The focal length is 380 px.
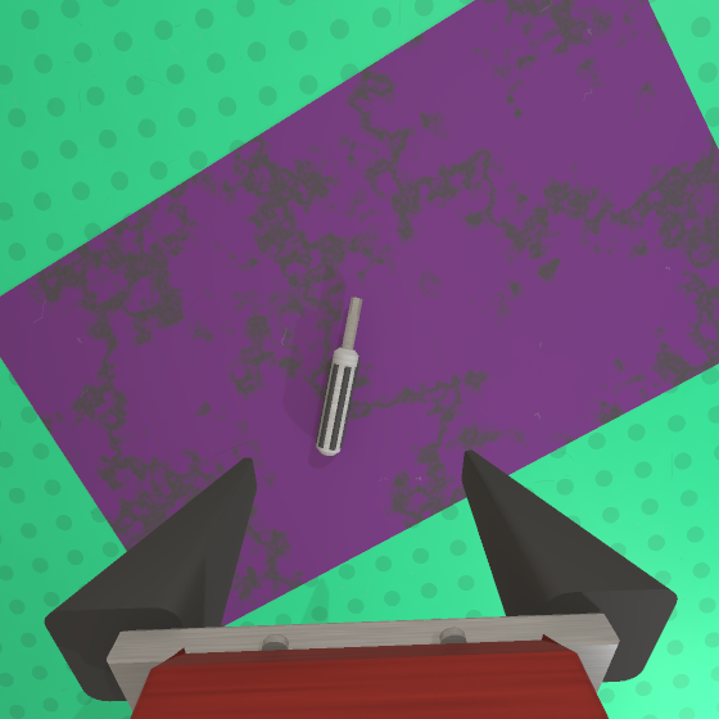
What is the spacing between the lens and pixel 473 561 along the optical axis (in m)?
0.25

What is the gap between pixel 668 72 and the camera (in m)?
0.22

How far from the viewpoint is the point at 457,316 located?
23.8cm

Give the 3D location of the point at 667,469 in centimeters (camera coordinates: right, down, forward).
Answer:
(19.9, 7.1, 24.5)

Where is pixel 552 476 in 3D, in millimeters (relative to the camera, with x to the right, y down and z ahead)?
(126, 77, 247)

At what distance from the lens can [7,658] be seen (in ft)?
0.88

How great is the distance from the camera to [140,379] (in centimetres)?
24.6

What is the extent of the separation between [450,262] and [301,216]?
0.10 m

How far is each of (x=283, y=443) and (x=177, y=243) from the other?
0.14 m

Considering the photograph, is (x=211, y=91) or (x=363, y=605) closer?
(x=211, y=91)

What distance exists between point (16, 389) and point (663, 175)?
1.406 ft

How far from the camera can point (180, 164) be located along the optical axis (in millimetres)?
233

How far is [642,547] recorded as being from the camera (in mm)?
251

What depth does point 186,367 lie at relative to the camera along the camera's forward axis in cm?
24.5

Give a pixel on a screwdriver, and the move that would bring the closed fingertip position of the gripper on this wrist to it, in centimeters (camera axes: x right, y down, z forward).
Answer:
(339, 388), offset (-1.2, -2.2, 9.2)

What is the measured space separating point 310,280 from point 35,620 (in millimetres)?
304
